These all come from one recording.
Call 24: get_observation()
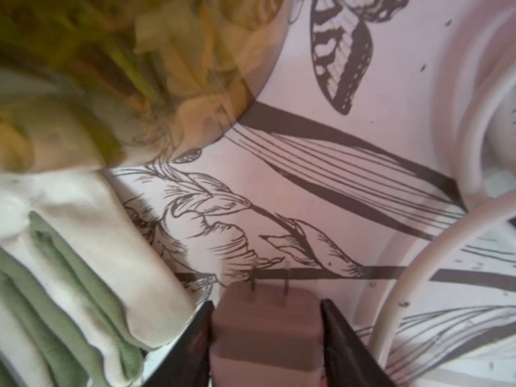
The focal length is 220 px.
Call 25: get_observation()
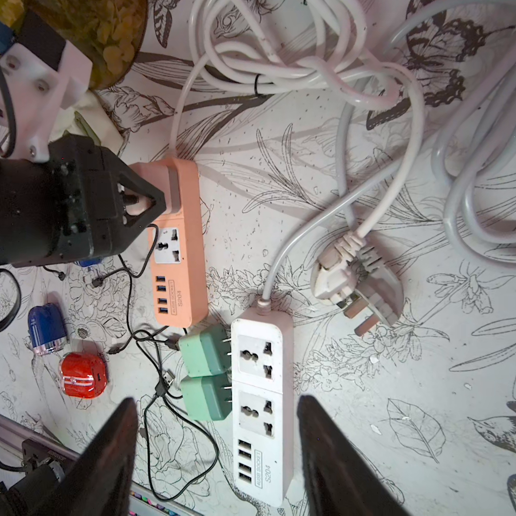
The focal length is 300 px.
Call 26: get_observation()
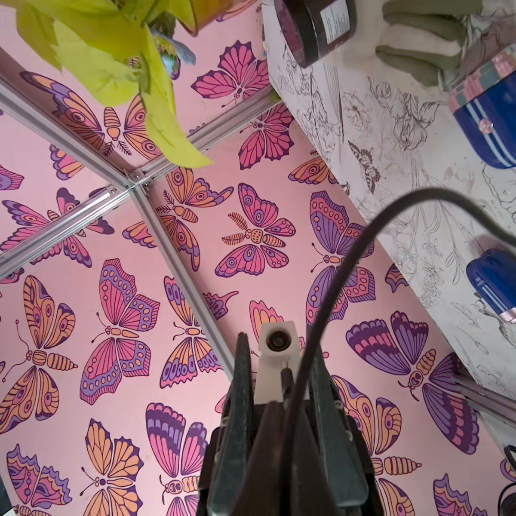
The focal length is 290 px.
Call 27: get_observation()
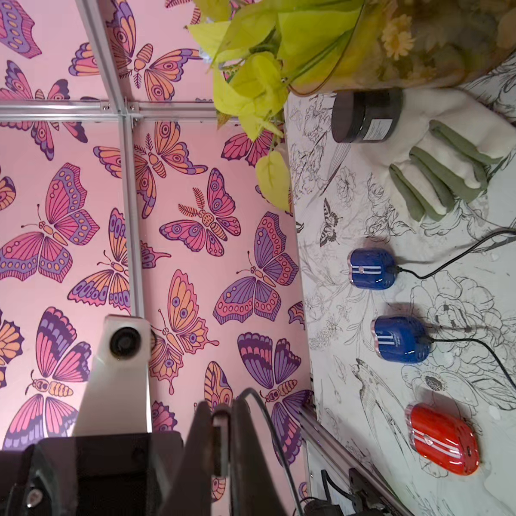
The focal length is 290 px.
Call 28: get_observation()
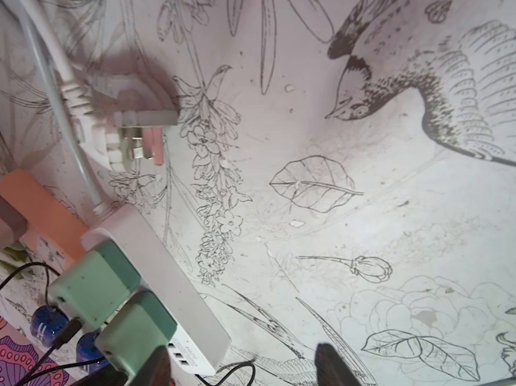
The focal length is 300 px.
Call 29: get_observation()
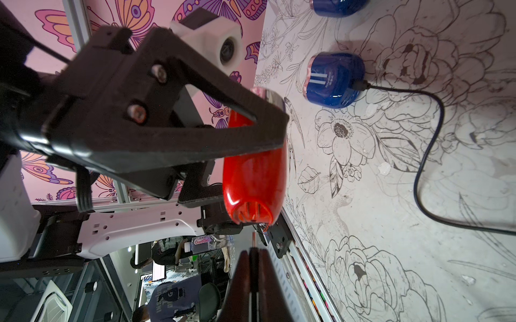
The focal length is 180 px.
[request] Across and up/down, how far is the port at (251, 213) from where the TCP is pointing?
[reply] Left by 0.1 inches, then up by 1.0 inches
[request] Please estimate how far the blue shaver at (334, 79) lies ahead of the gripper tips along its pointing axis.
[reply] 5.7 inches
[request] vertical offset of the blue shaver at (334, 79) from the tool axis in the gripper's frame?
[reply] Up by 2.8 inches
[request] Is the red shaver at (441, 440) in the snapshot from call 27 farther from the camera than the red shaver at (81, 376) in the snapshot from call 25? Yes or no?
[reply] No
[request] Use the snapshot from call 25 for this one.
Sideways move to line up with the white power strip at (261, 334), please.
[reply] Right by 1.4 inches
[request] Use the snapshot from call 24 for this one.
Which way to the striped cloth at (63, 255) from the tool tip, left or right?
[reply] Left
